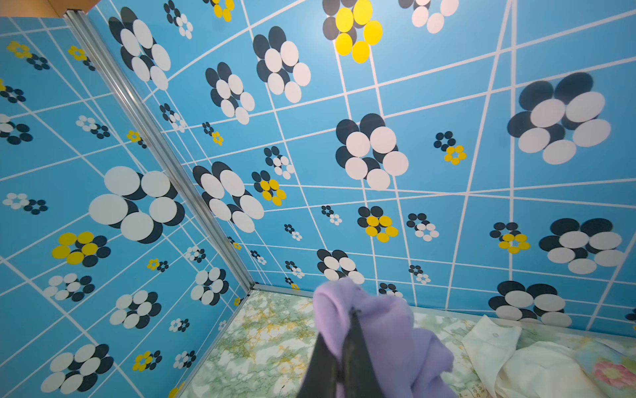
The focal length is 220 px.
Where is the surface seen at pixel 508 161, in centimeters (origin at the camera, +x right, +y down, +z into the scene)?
(31.8, -5.6, 40.9)

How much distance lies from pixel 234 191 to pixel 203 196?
0.521 feet

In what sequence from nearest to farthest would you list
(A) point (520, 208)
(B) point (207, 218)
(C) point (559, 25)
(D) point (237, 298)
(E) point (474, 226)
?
(C) point (559, 25), (A) point (520, 208), (E) point (474, 226), (B) point (207, 218), (D) point (237, 298)

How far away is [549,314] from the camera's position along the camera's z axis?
53.5 cm

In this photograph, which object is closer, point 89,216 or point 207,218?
point 89,216

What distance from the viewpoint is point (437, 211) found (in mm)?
510

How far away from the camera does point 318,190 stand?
1.970 feet

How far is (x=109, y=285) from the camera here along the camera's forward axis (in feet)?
1.942

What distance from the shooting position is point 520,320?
1.875 ft

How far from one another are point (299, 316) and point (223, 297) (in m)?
0.348

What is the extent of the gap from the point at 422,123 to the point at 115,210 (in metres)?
0.811

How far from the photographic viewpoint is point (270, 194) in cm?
67.2

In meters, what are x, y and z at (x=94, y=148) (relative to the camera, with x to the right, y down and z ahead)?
(-0.625, -0.108, 0.575)

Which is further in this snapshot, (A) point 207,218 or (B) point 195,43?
(A) point 207,218

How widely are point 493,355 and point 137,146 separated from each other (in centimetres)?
104.0

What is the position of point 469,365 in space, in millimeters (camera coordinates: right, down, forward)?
(308, 372, 511)

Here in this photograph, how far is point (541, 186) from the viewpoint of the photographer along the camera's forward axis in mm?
409

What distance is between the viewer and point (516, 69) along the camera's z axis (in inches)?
13.53

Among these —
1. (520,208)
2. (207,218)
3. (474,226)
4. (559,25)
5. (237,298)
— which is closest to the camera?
(559,25)

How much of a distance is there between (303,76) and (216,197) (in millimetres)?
518

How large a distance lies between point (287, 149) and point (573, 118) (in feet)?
1.774

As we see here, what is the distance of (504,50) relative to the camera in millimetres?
338
